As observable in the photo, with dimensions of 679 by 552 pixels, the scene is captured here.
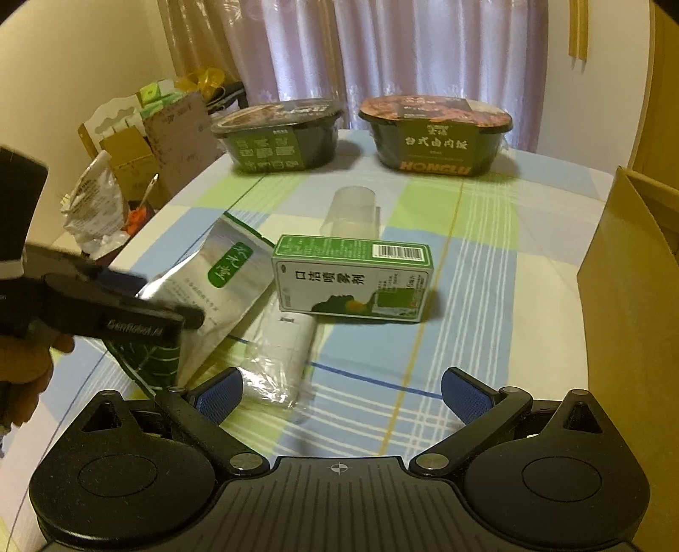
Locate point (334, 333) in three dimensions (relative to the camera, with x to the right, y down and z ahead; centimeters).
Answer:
(-0.1, 3.2, 25.3)

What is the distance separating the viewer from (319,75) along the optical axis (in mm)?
1143

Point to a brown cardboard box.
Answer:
(628, 297)

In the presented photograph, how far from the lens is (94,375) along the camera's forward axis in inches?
9.80

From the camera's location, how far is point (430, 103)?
37.0 cm

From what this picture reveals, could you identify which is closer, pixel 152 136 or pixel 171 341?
pixel 171 341

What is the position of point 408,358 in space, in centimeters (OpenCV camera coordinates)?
(5.4, 4.8, 22.9)

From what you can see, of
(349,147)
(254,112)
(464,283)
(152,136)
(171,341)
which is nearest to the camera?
(171,341)

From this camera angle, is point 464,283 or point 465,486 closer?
point 465,486

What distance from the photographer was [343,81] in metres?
1.147

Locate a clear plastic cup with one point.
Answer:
(352,212)

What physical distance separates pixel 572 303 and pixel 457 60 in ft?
3.963

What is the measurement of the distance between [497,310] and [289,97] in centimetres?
142.9

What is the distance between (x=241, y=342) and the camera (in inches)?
10.22

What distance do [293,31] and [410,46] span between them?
49.9cm

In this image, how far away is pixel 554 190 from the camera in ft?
1.161

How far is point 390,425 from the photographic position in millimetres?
197

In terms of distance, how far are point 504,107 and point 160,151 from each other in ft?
4.379

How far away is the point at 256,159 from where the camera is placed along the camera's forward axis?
43.7 centimetres
